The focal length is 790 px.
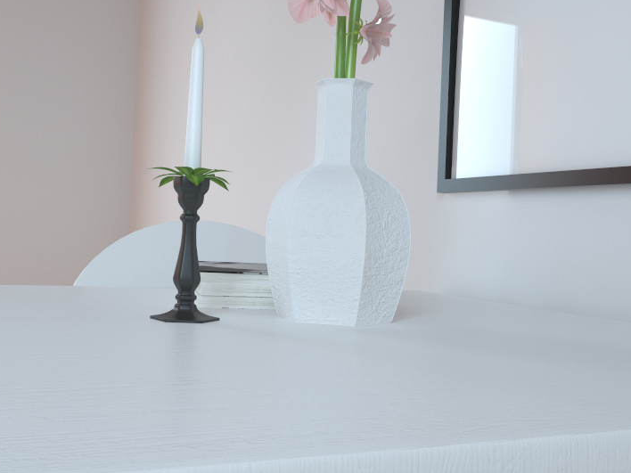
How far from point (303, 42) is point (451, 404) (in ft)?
4.94

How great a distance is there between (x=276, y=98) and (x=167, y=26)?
1.16 metres

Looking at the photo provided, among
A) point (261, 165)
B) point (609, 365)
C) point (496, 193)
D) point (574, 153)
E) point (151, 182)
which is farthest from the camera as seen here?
point (151, 182)

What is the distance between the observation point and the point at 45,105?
3171 mm

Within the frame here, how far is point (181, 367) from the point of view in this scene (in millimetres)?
486

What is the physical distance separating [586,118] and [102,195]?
2584 millimetres

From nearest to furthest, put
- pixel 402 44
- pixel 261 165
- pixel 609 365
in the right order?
pixel 609 365 < pixel 402 44 < pixel 261 165

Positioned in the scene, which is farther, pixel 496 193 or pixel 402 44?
pixel 402 44

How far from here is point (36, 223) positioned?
10.4 feet

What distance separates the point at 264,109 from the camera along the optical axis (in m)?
2.02

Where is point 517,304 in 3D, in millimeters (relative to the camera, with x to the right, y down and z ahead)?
(287, 96, 1136)

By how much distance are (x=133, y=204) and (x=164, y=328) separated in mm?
2693

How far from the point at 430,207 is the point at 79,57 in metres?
2.33

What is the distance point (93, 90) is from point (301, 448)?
3.15 metres

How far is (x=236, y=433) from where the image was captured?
335 mm

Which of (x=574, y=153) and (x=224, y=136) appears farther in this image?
(x=224, y=136)

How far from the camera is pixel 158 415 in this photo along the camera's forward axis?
0.36 meters

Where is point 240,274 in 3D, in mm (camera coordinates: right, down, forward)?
(-83, 42, 867)

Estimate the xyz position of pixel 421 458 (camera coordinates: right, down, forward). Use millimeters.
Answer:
(43, 91, 328)

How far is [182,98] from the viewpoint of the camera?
269 centimetres

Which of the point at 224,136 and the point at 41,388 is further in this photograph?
the point at 224,136

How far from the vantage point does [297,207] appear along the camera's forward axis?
2.46ft

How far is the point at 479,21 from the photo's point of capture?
1219 millimetres
